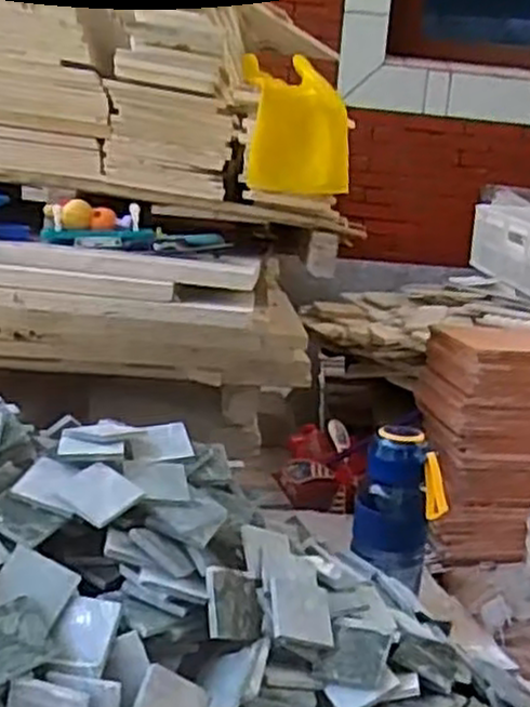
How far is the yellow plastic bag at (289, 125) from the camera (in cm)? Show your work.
Edges: (295, 54), (295, 195)
True size ≈ 18.5 cm
Apparent size = 195 - 54 = 141 px
Focal length ≈ 810 px
Depth = focal length · true size / apparent size = 810 · 18.5 / 141 = 106.3 cm
